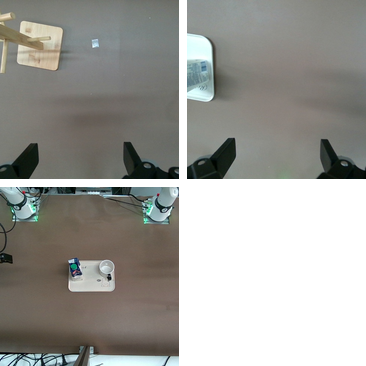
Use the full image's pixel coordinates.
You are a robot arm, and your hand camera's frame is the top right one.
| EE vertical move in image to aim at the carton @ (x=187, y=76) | up |
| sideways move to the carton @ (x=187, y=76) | 26.7cm left |
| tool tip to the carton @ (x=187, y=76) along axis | 24.3cm |
